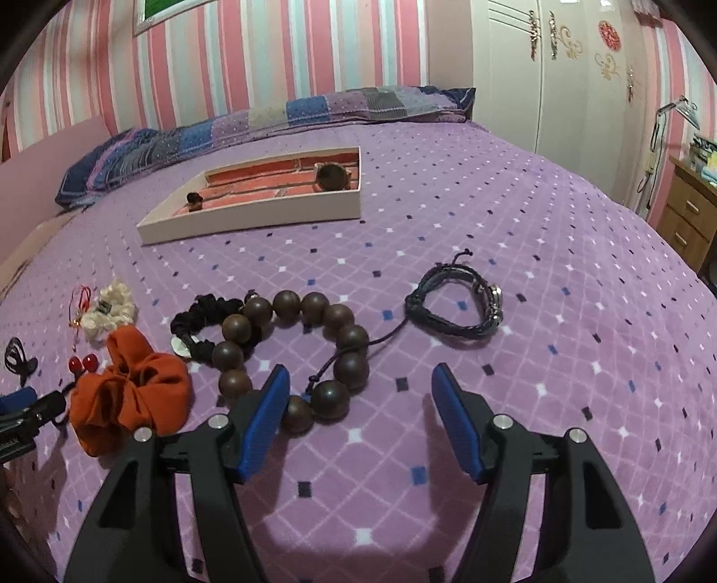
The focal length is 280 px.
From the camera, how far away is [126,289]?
19.3 cm

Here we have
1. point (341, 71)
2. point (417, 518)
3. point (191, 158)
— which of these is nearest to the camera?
point (417, 518)

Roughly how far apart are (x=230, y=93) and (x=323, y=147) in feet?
4.12

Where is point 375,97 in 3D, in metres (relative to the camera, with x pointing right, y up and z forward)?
(0.072, 0.856, 0.980)

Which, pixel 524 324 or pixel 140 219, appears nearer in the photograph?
pixel 524 324

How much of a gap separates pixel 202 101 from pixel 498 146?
5.603 feet

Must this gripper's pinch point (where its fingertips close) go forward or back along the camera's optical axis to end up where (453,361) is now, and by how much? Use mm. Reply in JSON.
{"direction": "forward", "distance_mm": 21}

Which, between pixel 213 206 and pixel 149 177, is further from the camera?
pixel 149 177

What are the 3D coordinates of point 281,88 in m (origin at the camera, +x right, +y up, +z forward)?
(-0.473, 1.248, 1.281)

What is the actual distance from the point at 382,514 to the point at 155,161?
54.31 inches

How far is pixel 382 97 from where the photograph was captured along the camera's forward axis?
0.99 metres

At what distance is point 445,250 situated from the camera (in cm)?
24.4

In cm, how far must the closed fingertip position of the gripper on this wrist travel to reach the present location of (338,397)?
1.7

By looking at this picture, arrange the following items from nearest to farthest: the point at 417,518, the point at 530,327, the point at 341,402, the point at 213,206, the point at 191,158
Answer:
1. the point at 417,518
2. the point at 341,402
3. the point at 530,327
4. the point at 213,206
5. the point at 191,158

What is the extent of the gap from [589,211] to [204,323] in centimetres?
53.1

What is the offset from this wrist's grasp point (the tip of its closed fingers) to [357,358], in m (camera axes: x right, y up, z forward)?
(-0.002, 0.004, 0.010)

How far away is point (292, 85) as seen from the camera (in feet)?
4.20

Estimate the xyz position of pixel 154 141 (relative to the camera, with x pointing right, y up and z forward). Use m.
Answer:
(-1.020, 0.763, 0.934)

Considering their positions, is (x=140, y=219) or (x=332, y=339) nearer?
(x=332, y=339)

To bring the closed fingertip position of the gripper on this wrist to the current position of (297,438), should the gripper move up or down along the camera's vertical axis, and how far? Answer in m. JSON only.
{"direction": "down", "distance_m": 0.035}

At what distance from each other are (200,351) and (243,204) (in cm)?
19.8

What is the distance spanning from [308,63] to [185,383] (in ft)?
5.88

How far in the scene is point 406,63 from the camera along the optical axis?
1.24 metres

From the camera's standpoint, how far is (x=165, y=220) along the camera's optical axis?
0.30 metres

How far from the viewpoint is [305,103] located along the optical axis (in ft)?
3.02

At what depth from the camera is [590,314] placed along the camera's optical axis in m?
0.16

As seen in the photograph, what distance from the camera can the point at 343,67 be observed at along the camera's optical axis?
123.9 centimetres
